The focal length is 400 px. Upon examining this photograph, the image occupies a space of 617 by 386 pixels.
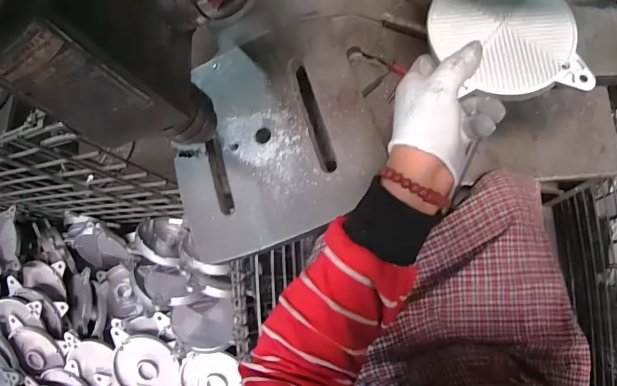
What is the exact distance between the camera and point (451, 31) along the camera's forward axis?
0.321 meters

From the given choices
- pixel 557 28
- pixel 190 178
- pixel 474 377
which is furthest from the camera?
pixel 190 178

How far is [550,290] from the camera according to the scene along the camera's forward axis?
0.466 m

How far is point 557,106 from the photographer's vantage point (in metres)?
0.607

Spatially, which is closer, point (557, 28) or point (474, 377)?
point (557, 28)

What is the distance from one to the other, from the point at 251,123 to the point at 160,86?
215 millimetres

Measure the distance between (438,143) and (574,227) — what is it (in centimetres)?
78.2

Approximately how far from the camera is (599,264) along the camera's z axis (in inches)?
28.25

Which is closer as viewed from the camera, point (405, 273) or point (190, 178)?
point (405, 273)

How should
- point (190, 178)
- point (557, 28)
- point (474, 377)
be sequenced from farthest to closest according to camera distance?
point (190, 178) → point (474, 377) → point (557, 28)

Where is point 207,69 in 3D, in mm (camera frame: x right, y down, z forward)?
(-145, -161, 528)

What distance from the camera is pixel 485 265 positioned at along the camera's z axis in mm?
496

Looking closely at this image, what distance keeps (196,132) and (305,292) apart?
179 millimetres

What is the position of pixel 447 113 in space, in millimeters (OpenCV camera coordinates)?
(104, -60, 288)

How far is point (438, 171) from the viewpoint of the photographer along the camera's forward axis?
296 millimetres

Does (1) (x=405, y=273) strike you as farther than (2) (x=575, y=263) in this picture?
No

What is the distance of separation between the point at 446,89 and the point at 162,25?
22.1cm

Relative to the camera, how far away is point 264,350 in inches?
13.14

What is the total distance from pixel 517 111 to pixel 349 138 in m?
0.372

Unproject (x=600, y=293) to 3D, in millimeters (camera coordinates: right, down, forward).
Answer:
(629, 252, 711)

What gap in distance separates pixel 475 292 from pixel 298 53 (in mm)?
387

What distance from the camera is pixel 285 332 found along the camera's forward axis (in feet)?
1.066

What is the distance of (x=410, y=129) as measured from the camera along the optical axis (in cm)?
29.2
